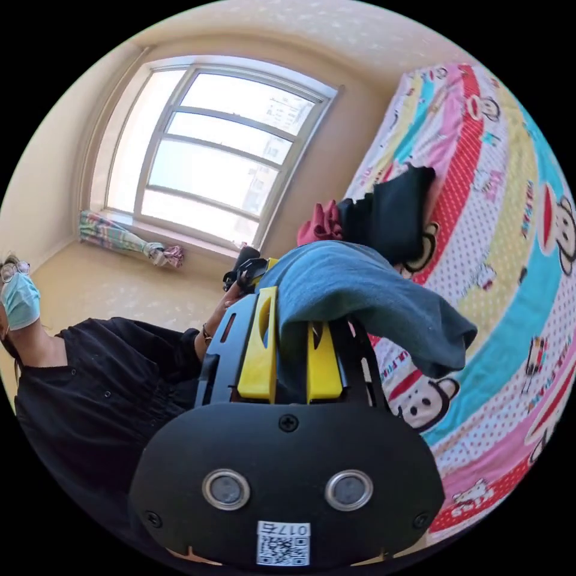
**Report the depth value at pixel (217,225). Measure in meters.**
1.456 meters.

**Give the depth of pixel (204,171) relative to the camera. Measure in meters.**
1.158 meters.

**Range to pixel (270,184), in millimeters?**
1290 millimeters.

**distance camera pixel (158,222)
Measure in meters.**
1.317 meters.

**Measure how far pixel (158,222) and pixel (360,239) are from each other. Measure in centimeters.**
181.0 centimeters.

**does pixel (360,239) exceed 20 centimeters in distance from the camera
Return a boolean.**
True

